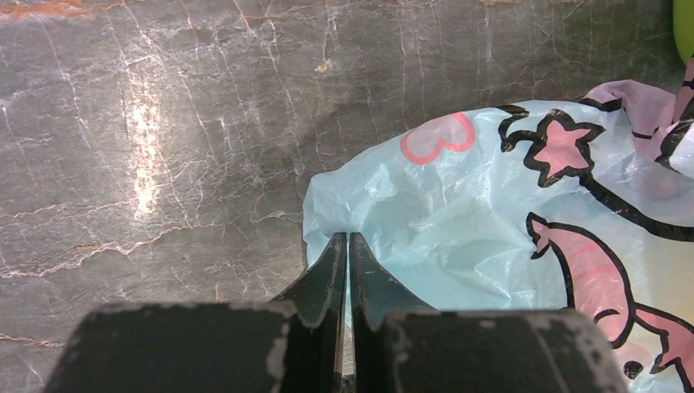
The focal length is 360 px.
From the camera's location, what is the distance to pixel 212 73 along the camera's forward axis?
0.131 meters

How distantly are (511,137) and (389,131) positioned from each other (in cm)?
5.2

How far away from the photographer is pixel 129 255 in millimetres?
141

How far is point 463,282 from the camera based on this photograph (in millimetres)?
143

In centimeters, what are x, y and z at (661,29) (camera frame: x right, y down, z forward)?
(17.1, -9.4, 19.5)

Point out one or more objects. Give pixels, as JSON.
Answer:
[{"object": "thin film", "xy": [457, 214]}]

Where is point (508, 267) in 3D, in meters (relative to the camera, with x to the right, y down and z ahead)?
(0.061, 0.027, 0.139)

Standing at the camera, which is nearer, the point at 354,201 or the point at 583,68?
the point at 354,201

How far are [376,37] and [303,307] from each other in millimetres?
116

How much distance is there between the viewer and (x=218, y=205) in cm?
14.7

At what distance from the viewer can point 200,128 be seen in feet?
0.444

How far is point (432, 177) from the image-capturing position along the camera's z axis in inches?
5.31

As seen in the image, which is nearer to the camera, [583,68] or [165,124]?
[165,124]

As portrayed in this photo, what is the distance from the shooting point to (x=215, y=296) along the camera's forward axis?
15.9cm

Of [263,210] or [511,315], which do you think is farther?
[263,210]

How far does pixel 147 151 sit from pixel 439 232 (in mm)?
116

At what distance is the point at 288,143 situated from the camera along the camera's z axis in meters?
0.148

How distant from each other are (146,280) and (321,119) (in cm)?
9.9
